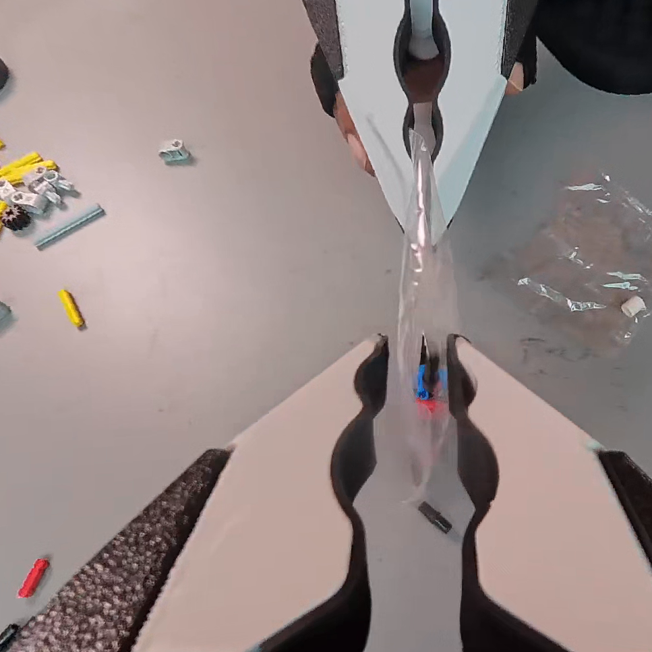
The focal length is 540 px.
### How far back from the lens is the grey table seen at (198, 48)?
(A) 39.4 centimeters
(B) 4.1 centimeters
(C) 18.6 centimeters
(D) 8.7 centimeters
(A) 39.4 centimeters

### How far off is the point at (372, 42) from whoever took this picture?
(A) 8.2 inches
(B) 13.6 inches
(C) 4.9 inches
(A) 8.2 inches

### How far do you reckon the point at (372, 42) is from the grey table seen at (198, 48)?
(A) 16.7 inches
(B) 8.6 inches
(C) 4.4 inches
(B) 8.6 inches

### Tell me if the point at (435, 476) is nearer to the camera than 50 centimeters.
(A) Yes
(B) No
(A) Yes

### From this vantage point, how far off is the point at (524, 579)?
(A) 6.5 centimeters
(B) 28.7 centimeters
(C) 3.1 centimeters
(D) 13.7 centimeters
(A) 6.5 centimeters

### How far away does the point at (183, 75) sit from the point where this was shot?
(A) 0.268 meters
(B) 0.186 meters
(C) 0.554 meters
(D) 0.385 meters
(D) 0.385 meters

